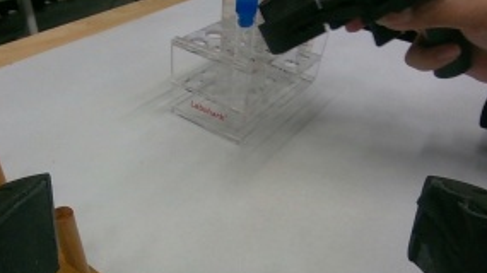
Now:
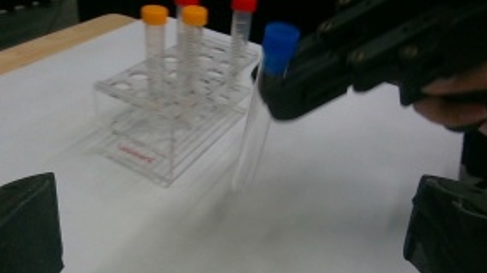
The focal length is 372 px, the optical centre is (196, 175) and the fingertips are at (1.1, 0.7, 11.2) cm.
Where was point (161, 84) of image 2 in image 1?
[236, 42]
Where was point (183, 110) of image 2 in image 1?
[261, 64]
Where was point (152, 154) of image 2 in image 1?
[225, 111]
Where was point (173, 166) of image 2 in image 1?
[246, 123]
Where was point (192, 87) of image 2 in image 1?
[266, 47]
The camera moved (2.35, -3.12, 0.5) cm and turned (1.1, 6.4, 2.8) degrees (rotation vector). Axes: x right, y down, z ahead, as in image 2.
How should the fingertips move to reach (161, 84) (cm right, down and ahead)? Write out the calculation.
In image 1: (236, 42)
Lens distortion: small
Without the rotation = (236, 42) rotated by (-1.1, -6.4, -2.8) degrees = (188, 50)
Parallax in y = 50 - 84 = -34 px
Pixels from centre = 50 - 175 = -125 px
Depth = (focal length * move down - pixels from centre * move ahead) / parallax = (372 * (-3.12) - (-125) * 0.5) / (-34) = (-1160.64 - (-62.5)) / (-34) = -1098.14 / (-34) = 32.3 cm
Right of the camera = (x - centre x) * depth / focal length = (161 - 196) * 32.3 / 372 = -3.0 cm
Down from the camera = (y - centre y) * depth / focal length = (84 - 175) * 32.3 / 372 = -7.9 cm
Offset = (right, down, depth) - fingertips = (-3.0, -7.9, 32.3) - (1.1, 0.7, 11.2) = (-4.1, -8.6, 21.1) cm
Would the fingertips close on that exact spot? no
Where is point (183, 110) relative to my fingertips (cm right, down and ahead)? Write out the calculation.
In image 1: (261, 64)
Lens distortion: small
Without the rotation = (261, 64) rotated by (-1.1, -6.4, -2.8) degrees = (213, 71)
Parallax in y = 71 - 110 = -39 px
Pixels from centre = 71 - 175 = -104 px
Depth = (focal length * move down - pixels from centre * move ahead) / parallax = (372 * (-3.12) - (-104) * 0.5) / (-39) = (-1160.64 - (-52)) / (-39) = -1108.64 / (-39) = 28.4 cm
Right of the camera = (x - centre x) * depth / focal length = (183 - 196) * 28.4 / 372 = -1.0 cm
Down from the camera = (y - centre y) * depth / focal length = (110 - 175) * 28.4 / 372 = -5.0 cm
Offset = (right, down, depth) - fingertips = (-1.0, -5.0, 28.4) - (1.1, 0.7, 11.2) = (-2.1, -5.7, 17.2) cm
Would the fingertips close on that exact spot? no
